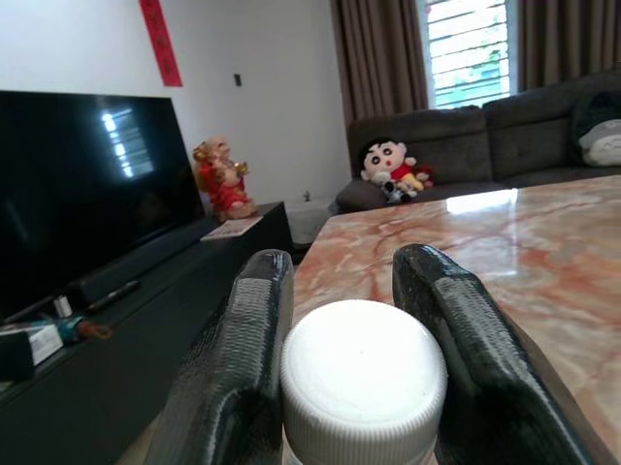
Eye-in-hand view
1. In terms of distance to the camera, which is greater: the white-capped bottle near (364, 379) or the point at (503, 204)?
point at (503, 204)
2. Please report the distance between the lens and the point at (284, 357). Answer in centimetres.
6.6
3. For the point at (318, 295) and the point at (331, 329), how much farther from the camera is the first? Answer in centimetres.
47.8
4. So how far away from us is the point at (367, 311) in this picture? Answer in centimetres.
7.3
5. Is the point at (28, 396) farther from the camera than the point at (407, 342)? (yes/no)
yes
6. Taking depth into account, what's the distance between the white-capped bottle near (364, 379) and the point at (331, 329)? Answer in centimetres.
1.1
